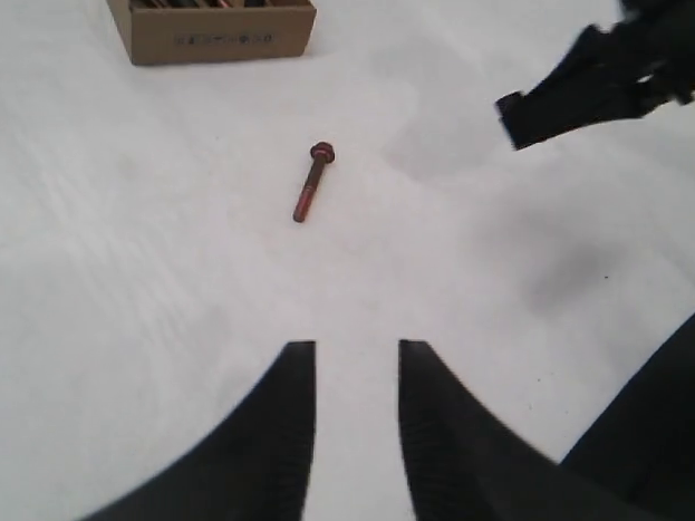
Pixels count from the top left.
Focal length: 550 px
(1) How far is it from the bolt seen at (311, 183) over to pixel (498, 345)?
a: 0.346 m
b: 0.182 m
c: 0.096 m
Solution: b
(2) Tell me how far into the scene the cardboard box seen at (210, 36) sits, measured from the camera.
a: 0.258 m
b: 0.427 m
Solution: b
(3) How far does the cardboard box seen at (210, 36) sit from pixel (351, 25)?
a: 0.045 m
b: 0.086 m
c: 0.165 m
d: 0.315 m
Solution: c
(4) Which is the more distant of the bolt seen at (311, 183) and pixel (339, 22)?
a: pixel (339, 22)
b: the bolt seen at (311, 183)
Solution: a
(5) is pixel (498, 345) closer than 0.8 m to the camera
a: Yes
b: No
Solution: a
